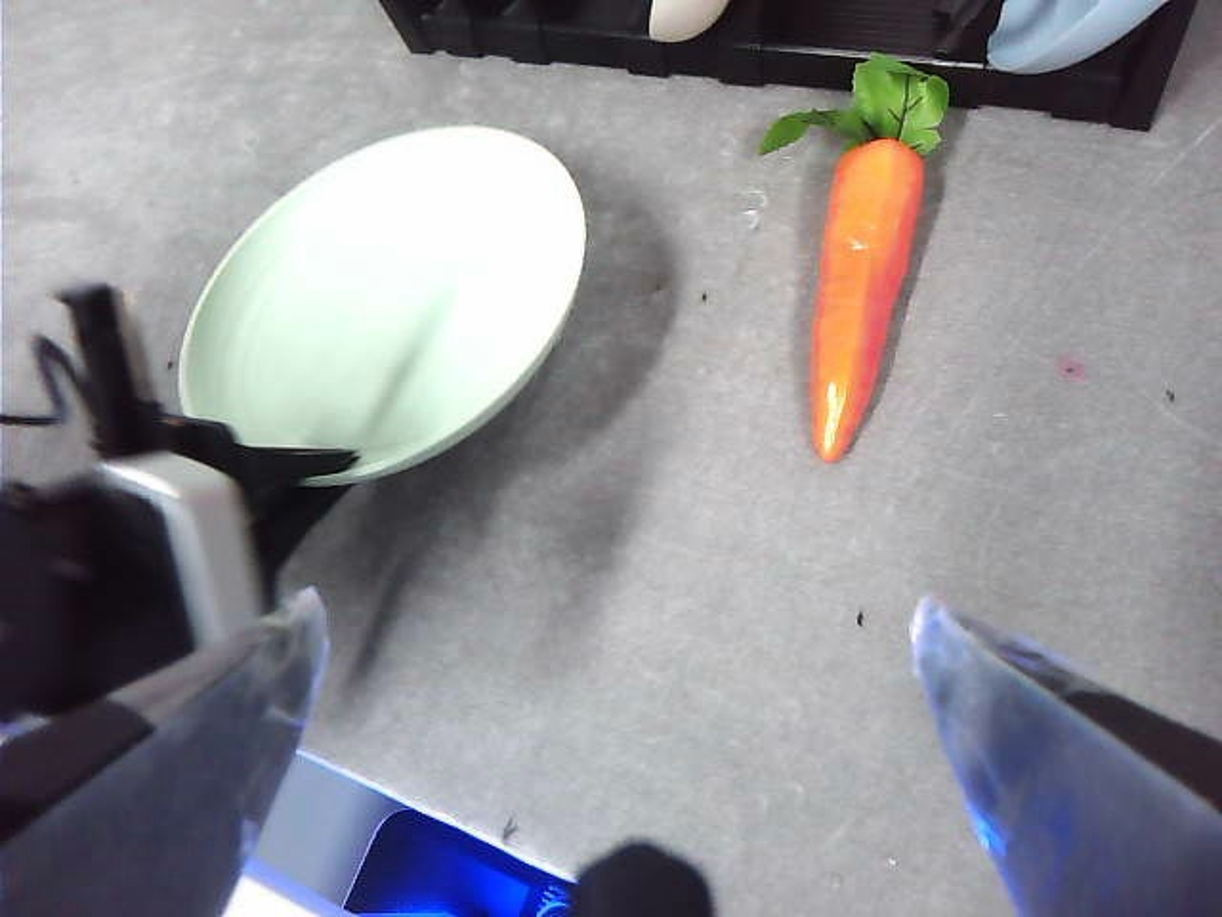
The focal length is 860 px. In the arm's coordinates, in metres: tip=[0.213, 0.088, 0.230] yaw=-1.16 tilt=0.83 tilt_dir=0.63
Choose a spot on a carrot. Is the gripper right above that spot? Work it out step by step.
Carrot: at (860, 287)
Spot straight below the gripper: (752, 762)
Offset right in the image ~ 0.057 m
Offset up in the image ~ 0.178 m
Image right, in the arm's axes = (cos(yaw), sin(yaw)) = (cos(-1.16), sin(-1.16)) = (0.399, -0.917)
Image up, in the arm's axes = (-sin(yaw), cos(yaw)) = (0.917, 0.399)
Move = offset right * image right + offset up * image up = 0.057 * (0.399, -0.917) + 0.178 * (0.917, 0.399) = (0.186, 0.019) m
Goal = tip + move = (0.213, 0.088) + (0.186, 0.019) = (0.399, 0.107) m
Distance to move = sqrt(0.186**2 + 0.019**2) = 0.187 m
Lined up (within 0.02 m)? 0.187 >= 0.02, so no
